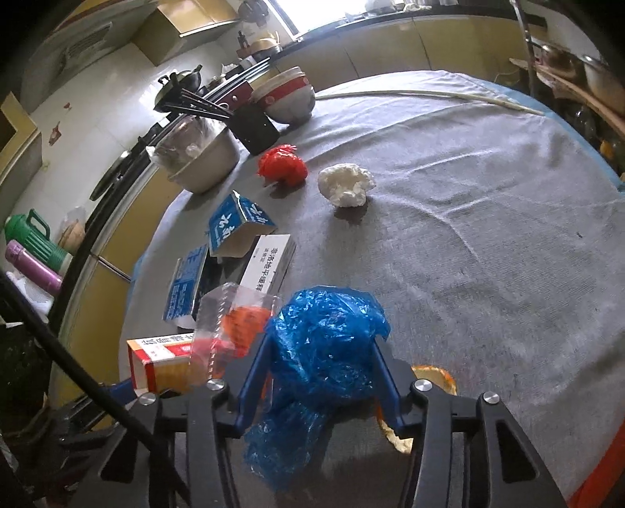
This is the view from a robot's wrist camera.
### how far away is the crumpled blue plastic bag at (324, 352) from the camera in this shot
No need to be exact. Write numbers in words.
One hundred six millimetres.

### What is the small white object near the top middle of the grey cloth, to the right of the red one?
A crumpled white plastic bag

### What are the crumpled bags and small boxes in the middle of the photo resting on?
They are resting on a table covered with a grey cloth.

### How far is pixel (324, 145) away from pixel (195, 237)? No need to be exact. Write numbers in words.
Two hundred fifty-three millimetres.

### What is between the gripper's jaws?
A crumpled blue plastic bag

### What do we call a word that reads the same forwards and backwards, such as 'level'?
A word that reads the same in both directions is called a palindrome.

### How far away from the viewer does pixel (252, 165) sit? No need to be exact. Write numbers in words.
Four hundred seven millimetres.

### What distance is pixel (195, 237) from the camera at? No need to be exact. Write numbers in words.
Three hundred sixty-three millimetres.

